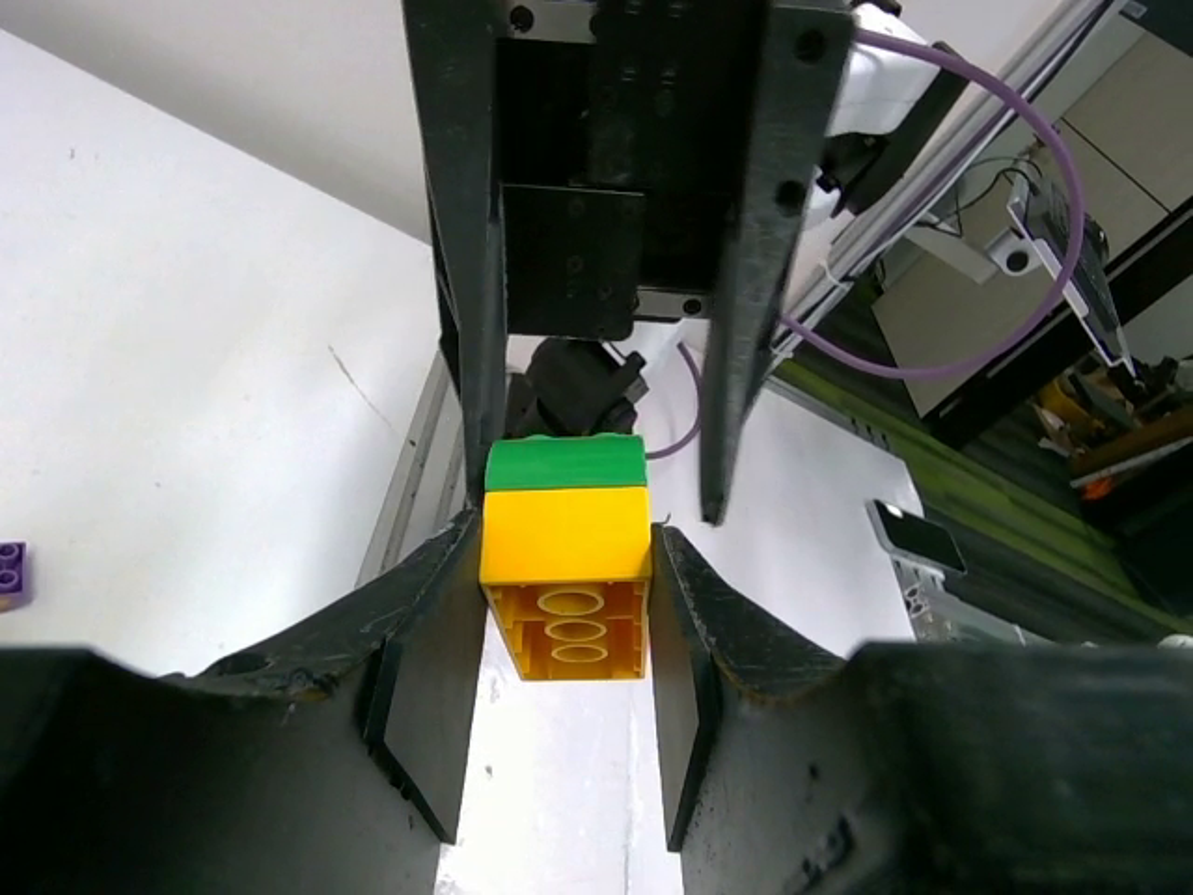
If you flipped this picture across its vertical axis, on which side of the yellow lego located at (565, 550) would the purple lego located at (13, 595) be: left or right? right
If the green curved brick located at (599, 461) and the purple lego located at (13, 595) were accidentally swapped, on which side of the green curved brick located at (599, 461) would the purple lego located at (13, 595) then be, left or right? right
